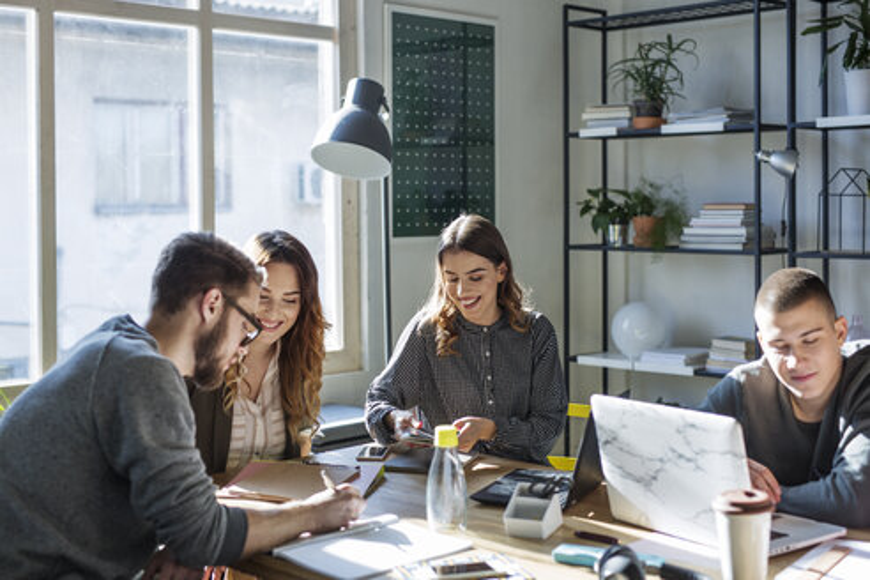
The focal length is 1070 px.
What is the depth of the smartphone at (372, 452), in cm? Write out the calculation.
Opposite edges: (357, 454), (389, 454)
True size across the line of sight ≈ 7.7 cm
Size in pixels = 389 - 357 = 32 px
Distance = focal length · true size / size in pixels = 1070 · 7.7 / 32 = 257.5 cm
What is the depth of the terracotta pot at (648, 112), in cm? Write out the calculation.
Opposite edges: (631, 117), (663, 118)
True size across the line of sight ≈ 12.7 cm
Size in pixels = √((663 - 631)² + (118 - 117)²) = 32 px
Distance = focal length · true size / size in pixels = 1070 · 12.7 / 32 = 424.7 cm
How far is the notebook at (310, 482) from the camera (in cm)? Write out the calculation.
Opposite edges: (229, 481), (379, 481)
True size across the line of sight ≈ 32.4 cm
Size in pixels = 379 - 229 = 150 px
Distance = focal length · true size / size in pixels = 1070 · 32.4 / 150 = 231.1 cm
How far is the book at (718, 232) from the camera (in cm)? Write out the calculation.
Opposite edges: (682, 230), (753, 232)
True size across the line of sight ≈ 26.6 cm
Size in pixels = √((753 - 682)² + (232 - 230)²) = 71 px
Distance = focal length · true size / size in pixels = 1070 · 26.6 / 71 = 400.9 cm
